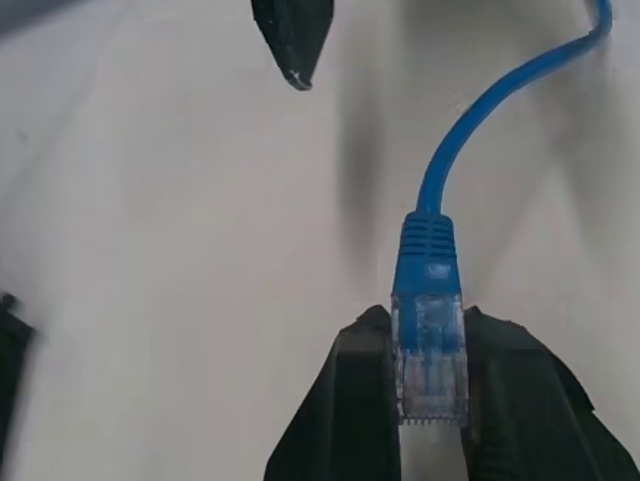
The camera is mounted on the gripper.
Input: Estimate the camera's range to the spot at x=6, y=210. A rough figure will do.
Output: 0.34 metres
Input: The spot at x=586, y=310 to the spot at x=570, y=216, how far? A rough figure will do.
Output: 0.03 metres
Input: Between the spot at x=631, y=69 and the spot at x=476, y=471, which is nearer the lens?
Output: the spot at x=476, y=471
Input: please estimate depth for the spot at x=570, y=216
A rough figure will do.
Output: 0.16 metres
